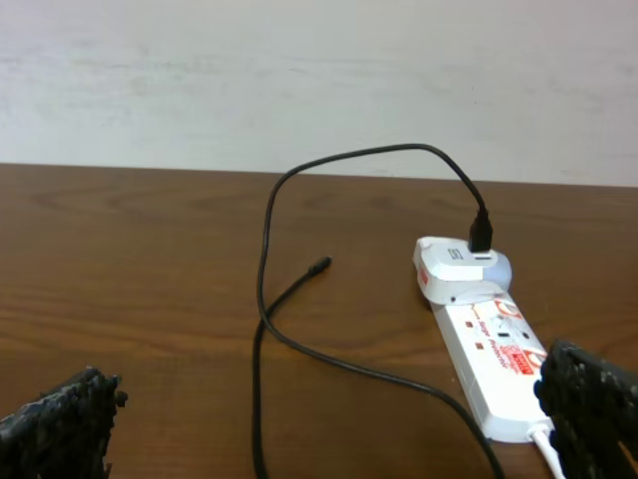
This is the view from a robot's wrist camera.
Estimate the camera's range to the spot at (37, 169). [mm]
576 millimetres.
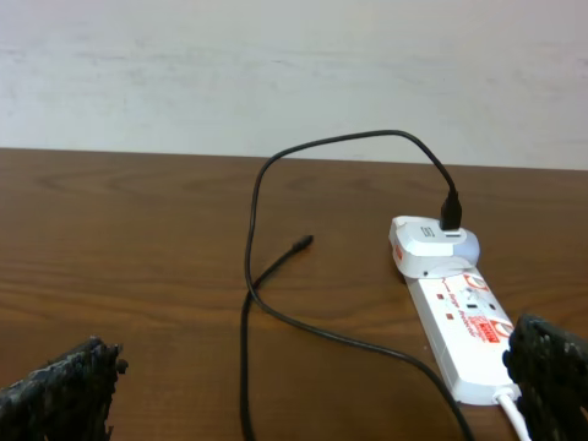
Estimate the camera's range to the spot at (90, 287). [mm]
349 millimetres.
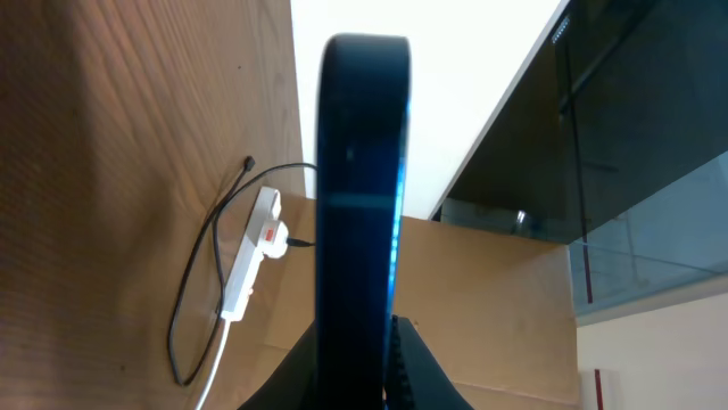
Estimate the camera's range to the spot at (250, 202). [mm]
547 millimetres.
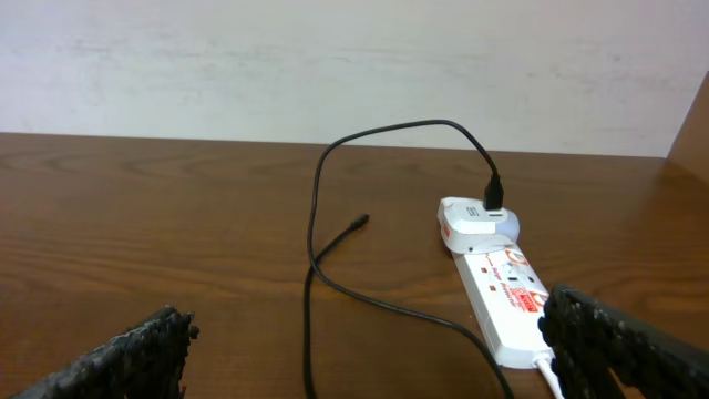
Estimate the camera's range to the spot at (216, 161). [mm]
532 millimetres.
